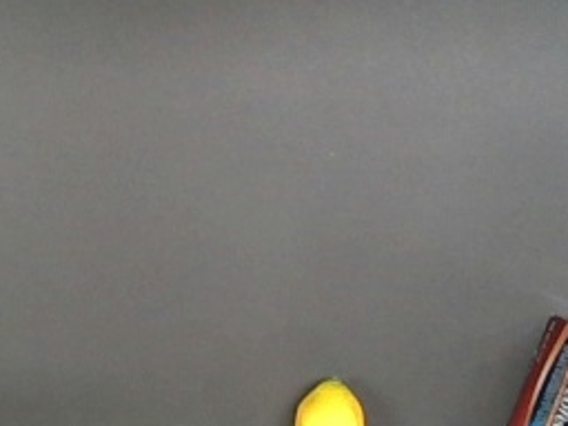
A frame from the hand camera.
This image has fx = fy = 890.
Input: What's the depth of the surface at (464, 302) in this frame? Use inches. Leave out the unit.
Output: 24.3
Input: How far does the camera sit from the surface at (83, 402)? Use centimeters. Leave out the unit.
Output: 60.9
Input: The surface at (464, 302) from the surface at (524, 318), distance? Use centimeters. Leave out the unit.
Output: 4.2
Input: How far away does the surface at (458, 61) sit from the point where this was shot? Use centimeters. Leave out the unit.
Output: 60.2
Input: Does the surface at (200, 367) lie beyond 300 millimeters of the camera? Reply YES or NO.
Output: YES
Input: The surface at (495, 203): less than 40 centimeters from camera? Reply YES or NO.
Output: NO
